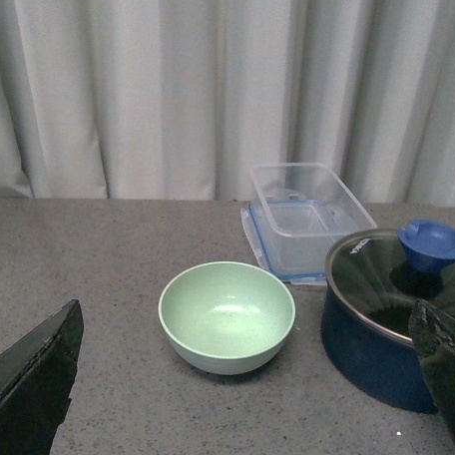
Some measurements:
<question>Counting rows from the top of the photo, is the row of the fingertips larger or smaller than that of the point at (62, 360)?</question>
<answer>The row number is smaller for the fingertips.</answer>
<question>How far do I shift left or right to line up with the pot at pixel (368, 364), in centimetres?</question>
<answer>Around 13.6 cm to the right.</answer>
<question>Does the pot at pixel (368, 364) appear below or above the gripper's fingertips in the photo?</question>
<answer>In the photo, the pot at pixel (368, 364) is below the gripper's fingertips.</answer>
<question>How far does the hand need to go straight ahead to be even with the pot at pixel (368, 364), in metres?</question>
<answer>Around 0.165 m forward.</answer>
